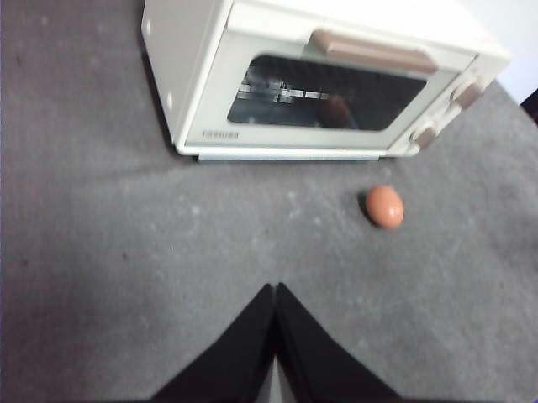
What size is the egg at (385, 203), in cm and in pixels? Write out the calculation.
True span ≈ 5.5 cm
Opposite edges: (385, 186), (385, 227)
Span in the image = 227 − 186 = 41 px
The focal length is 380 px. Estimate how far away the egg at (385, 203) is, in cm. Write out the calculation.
Depth = focal length × true span ÷ span in the image = 380 × 5.5 ÷ 41 = 51.0 cm
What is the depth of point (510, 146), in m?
0.809
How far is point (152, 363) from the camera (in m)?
0.298
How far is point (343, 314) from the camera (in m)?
0.397
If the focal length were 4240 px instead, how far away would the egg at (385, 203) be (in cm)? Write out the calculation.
Depth = focal length × true span ÷ span in the image = 4240 × 5.5 ÷ 41 = 568.8 cm
